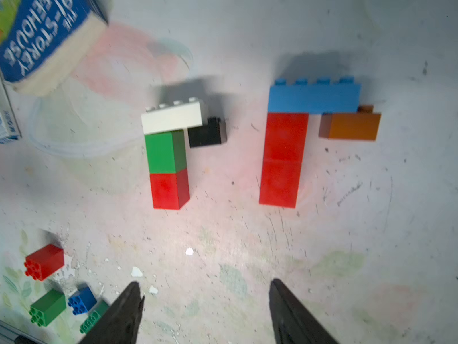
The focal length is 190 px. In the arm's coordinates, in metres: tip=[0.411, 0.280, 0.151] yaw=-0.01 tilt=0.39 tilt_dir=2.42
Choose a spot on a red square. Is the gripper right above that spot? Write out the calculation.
Red square: pixel (168, 184)
Going straight down, the gripper lands at: (237, 199)
Offset right in the picture ≈ -0.071 m
Offset up in the picture ≈ 0.019 m
Picture right, in the arm's axes = (cos(yaw), sin(yaw)) = (cos(-0.01), sin(-0.01)) = (1.000, -0.010)
Picture up, in the arm's axes = (-sin(yaw), cos(yaw)) = (0.010, 1.000)
Move = offset right × picture right + offset up × picture up = -0.071 × (1.000, -0.010) + 0.019 × (0.010, 1.000) = (-0.071, 0.020) m
New position = tip + move = (0.411, 0.280) + (-0.071, 0.020) = (0.340, 0.300) m
Distance to move = √((-0.071)² + 0.020²) = 0.074 m
Lined up (within 0.02 m)? 0.074 ≥ 0.02, so no
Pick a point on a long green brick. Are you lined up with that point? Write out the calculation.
Long green brick: pixel (49, 306)
Going straight down, the gripper lands at: (237, 199)
Offset right in the picture ≈ -0.318 m
Offset up in the picture ≈ -0.209 m
Picture right, in the arm's axes = (cos(yaw), sin(yaw)) = (cos(-0.01), sin(-0.01)) = (1.000, -0.010)
Picture up, in the arm's axes = (-sin(yaw), cos(yaw)) = (0.010, 1.000)
Move = offset right × picture right + offset up × picture up = -0.318 × (1.000, -0.010) + (-0.209) × (0.010, 1.000) = (-0.320, -0.206) m
New position = tip + move = (0.411, 0.280) + (-0.320, -0.206) = (0.091, 0.074) m
Distance to move = √((-0.320)² + (-0.206)²) = 0.381 m
Lined up (within 0.02 m)? 0.381 ≥ 0.02, so no
